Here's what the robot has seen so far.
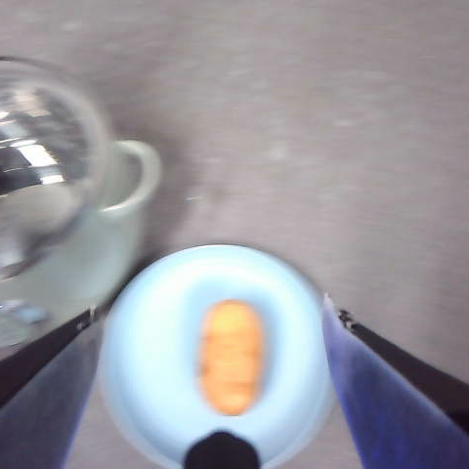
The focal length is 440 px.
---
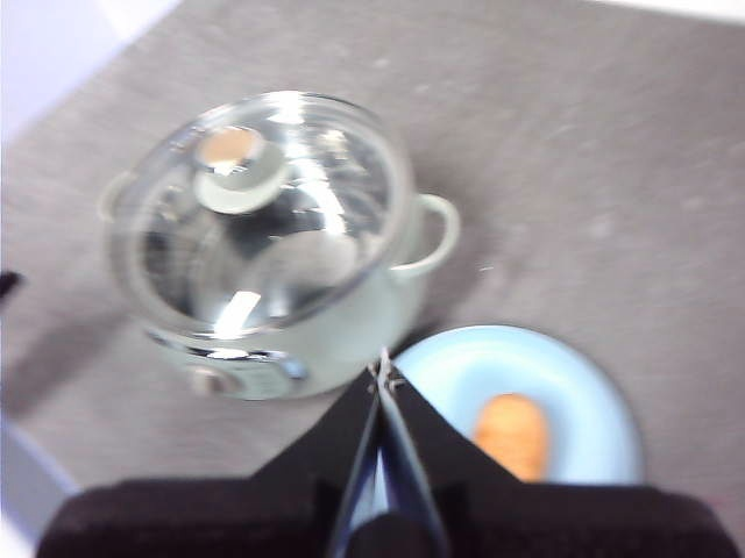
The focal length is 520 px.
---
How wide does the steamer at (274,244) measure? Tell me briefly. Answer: Approximately 231 millimetres.
